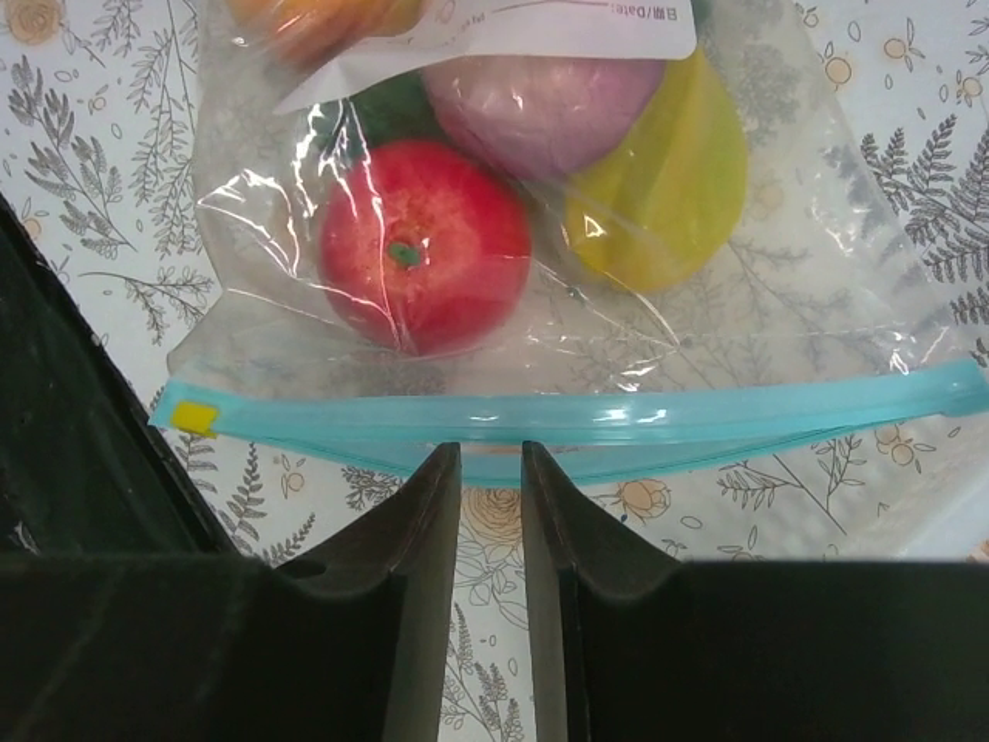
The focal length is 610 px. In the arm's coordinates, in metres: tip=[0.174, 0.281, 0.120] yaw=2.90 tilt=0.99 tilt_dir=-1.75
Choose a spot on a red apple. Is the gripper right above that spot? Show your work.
Red apple: pixel (427, 243)
Spot straight below the gripper: (497, 454)
Error right in the picture ≈ -0.026 m
Error up in the picture ≈ 0.070 m
Picture right, in the arm's axes = (cos(yaw), sin(yaw)) = (cos(2.90), sin(2.90)) = (-0.971, 0.239)
Picture up, in the arm's axes = (-sin(yaw), cos(yaw)) = (-0.239, -0.971)
Move = error right × picture right + error up × picture up = -0.026 × (-0.971, 0.239) + 0.070 × (-0.239, -0.971) = (0.009, -0.074) m
Target = tip + move = (0.174, 0.281) + (0.009, -0.074) = (0.183, 0.207) m
Distance to move = √(0.009² + (-0.074)²) = 0.075 m
Lined up (within 0.02 m)? 0.075 ≥ 0.02, so no
